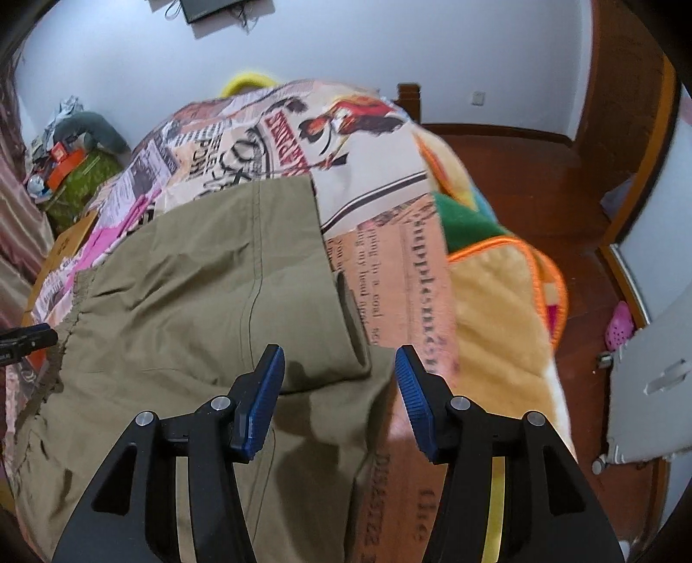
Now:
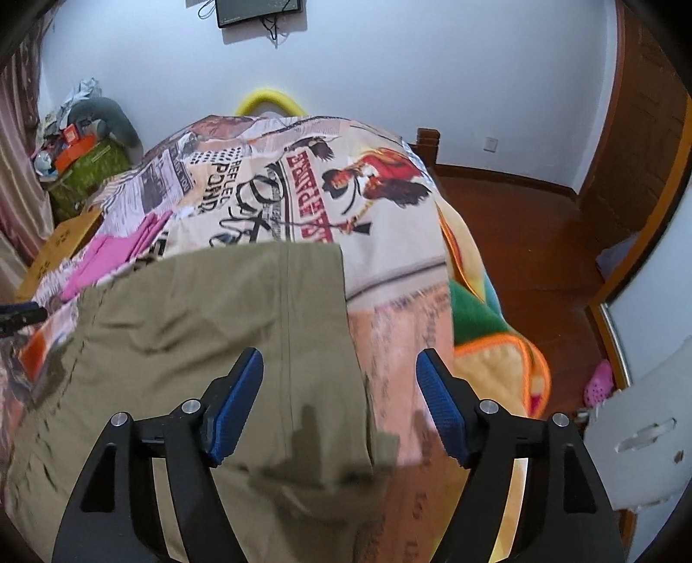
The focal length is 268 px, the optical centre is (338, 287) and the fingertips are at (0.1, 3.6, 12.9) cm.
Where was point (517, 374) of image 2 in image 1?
[524, 279]
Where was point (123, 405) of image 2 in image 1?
[114, 361]
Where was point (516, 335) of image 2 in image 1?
[515, 238]
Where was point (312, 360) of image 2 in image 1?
[285, 275]
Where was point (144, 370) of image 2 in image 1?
[131, 321]
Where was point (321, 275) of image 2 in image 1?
[292, 200]
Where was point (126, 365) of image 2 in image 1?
[116, 323]
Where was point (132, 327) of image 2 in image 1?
[123, 290]
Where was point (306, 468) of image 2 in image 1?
[294, 402]
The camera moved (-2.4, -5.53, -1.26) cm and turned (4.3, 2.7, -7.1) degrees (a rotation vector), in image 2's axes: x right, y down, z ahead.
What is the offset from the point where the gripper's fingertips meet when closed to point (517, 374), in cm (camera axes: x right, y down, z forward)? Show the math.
In image 1: (524, 279)
Lens distortion: too large to triangulate
Depth by eye ~ 19.5 cm
Right of the camera ~ 16.3 cm
Down from the camera ~ 8.0 cm
From the fingertips = (right, down, depth) - fingertips = (16.3, 8.0, 19.5) - (0.1, 3.6, 12.9) = (16.2, 4.4, 6.6) cm
Is that point where the fingertips would close? no
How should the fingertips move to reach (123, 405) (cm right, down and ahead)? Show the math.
In image 1: (114, 361)
Lens distortion: too large to triangulate
Depth by eye ~ 15.5 cm
Right of the camera ~ -18.3 cm
Down from the camera ~ 10.0 cm
From the fingertips = (right, down, depth) - fingertips = (-18.3, 10.0, 15.5) - (0.1, 3.6, 12.9) = (-18.4, 6.4, 2.6) cm
Is that point where the fingertips would close? no
